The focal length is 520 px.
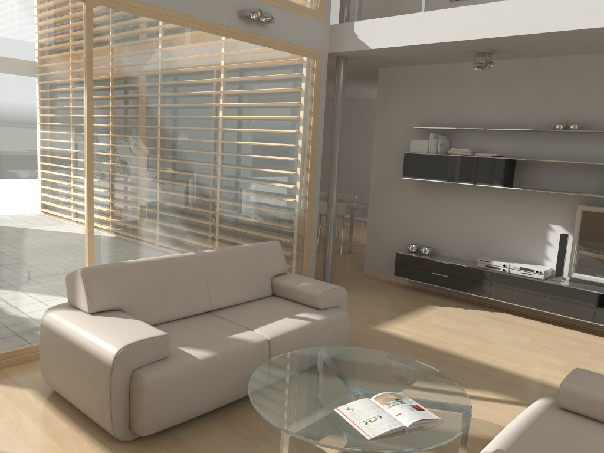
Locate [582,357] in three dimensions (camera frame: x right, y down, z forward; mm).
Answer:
(2413, 1129, 4501)

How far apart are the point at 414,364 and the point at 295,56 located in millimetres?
3520

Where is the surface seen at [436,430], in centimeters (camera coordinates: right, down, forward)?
(64, 97, 247)

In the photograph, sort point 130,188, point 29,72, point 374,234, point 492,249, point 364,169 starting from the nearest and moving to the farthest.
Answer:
point 29,72 < point 130,188 < point 492,249 < point 374,234 < point 364,169

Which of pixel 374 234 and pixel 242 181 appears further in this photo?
pixel 374 234

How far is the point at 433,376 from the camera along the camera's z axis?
3.08 metres

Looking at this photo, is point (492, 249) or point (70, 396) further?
point (492, 249)

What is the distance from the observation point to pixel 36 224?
3751 mm

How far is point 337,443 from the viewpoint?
232cm

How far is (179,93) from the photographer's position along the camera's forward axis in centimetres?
446

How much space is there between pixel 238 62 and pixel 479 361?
11.1 ft

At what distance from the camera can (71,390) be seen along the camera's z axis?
3.07 metres

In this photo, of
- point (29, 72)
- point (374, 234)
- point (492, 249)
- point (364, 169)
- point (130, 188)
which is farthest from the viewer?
point (364, 169)

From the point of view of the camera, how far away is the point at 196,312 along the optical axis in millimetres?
3714

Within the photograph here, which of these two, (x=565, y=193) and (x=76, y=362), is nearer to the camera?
(x=76, y=362)

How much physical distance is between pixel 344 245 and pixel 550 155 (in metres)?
4.25

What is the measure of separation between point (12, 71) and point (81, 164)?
0.77m

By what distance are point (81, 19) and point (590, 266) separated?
16.4 ft

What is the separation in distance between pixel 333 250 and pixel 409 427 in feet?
12.8

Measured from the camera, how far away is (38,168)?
3708 millimetres

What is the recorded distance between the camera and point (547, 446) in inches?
89.8

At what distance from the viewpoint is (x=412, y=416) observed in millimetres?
2517

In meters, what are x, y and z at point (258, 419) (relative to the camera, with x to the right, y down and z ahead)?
(-0.27, 1.18, 3.20)
